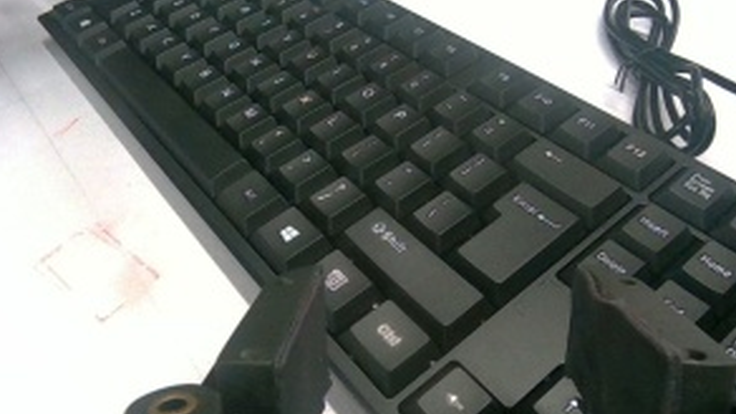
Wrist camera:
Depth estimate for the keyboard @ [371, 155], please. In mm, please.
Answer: 181
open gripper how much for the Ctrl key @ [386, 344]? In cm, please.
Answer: 1.7
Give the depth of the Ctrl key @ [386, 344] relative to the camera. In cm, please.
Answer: 14.0
